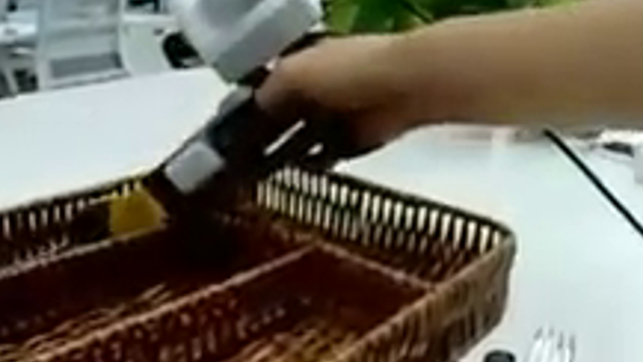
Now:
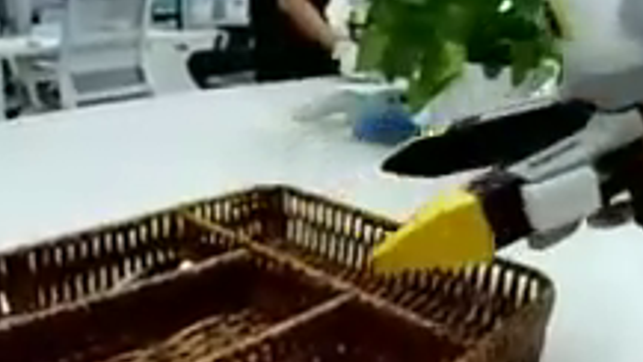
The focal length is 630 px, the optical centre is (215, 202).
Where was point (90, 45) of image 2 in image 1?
[66, 32]
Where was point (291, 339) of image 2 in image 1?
[256, 290]
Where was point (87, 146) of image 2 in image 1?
[62, 124]
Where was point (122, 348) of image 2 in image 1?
[93, 306]
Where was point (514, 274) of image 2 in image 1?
[476, 226]
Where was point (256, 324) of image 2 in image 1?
[221, 276]
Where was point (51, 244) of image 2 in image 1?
[25, 209]
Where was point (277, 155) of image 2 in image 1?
hidden
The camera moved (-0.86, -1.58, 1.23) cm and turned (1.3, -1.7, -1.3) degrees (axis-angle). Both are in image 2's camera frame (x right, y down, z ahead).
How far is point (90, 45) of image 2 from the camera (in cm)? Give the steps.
Same point in image 1: (66, 32)
Lens distortion: too large to triangulate
Estimated depth ≈ 241.7 cm
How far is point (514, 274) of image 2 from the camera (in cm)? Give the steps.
Same point in image 1: (476, 226)
Lens distortion: too large to triangulate
Estimated depth ≈ 33.9 cm
